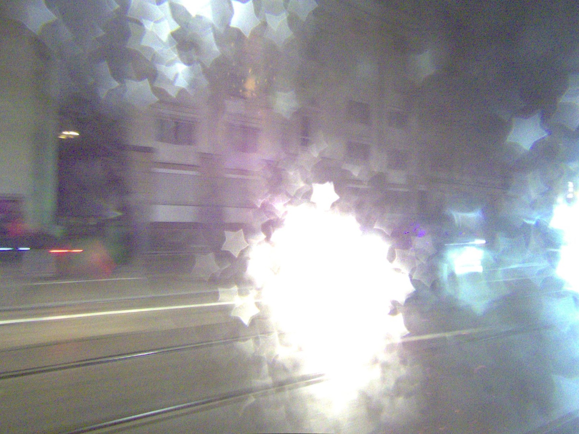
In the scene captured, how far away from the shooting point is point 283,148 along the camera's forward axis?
10.4m

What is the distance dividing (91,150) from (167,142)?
1826cm

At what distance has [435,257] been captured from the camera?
715cm

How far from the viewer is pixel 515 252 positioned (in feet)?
50.8

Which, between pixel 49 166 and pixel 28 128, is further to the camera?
pixel 49 166

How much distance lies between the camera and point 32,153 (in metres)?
22.5

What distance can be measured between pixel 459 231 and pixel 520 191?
34.8ft

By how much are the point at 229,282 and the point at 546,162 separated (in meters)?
39.4

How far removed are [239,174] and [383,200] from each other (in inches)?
430

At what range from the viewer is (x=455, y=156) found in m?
29.1

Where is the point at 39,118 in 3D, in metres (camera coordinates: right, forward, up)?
(-15.93, 22.95, 6.03)

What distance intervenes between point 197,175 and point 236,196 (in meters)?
2.48

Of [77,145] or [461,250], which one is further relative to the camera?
[77,145]

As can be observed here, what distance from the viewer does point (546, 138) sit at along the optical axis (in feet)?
118

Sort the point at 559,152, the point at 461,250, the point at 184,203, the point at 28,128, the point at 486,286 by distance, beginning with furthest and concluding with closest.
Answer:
the point at 559,152
the point at 28,128
the point at 184,203
the point at 486,286
the point at 461,250

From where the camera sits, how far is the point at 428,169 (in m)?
27.7

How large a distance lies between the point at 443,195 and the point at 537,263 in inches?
600

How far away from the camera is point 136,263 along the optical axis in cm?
1208

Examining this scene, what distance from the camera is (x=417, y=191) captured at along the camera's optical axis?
92.4 ft

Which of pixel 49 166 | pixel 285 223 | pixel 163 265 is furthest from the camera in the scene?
pixel 49 166

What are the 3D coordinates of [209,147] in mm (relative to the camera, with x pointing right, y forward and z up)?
(-4344, 19487, 3639)

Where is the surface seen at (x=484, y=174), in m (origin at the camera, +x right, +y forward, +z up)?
(17.13, 31.07, 3.61)

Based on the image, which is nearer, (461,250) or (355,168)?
(461,250)
